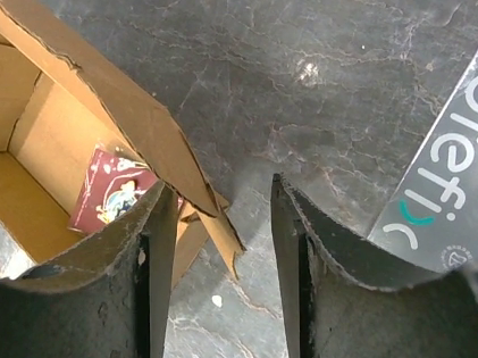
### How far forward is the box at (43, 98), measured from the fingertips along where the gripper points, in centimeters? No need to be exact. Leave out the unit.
15

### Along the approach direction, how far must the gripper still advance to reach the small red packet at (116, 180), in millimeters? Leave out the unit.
80

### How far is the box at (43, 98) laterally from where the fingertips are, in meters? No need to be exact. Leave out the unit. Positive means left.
0.13

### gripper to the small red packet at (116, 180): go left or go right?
left

